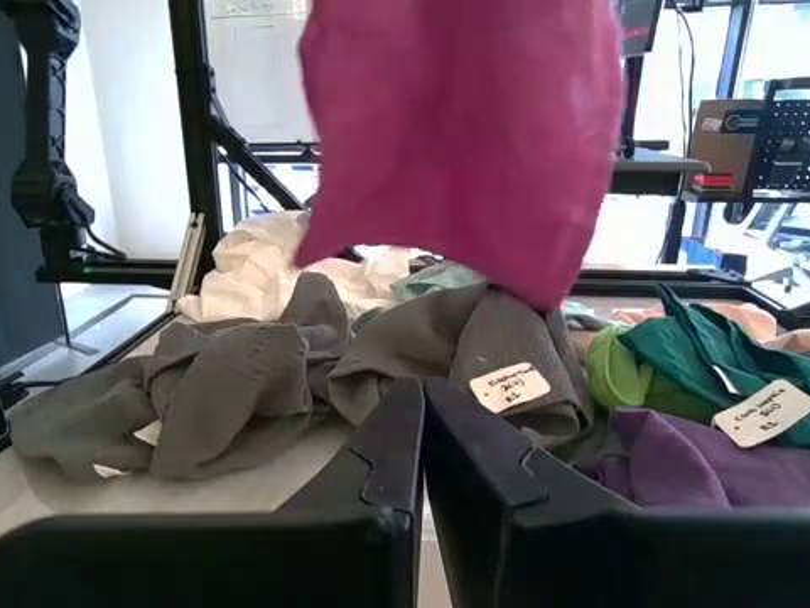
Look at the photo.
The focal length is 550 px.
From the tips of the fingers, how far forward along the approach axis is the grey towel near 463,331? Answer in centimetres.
The grey towel near 463,331: 30.5 cm.

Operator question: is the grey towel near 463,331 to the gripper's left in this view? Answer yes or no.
no

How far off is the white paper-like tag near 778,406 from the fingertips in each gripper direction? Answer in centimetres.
Move the gripper 24.1 cm right, 12.1 cm down and 20.0 cm forward.

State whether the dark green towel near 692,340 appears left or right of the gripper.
The answer is right.

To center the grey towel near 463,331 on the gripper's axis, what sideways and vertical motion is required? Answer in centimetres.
The alignment correction needed for the grey towel near 463,331 in the gripper's own frame is 6.0 cm right and 11.6 cm down.

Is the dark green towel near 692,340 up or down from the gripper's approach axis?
For pointing at the dark green towel near 692,340, the required vertical shift in the tool frame is down.

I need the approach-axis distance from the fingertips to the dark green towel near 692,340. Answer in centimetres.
Approx. 29.1 cm.

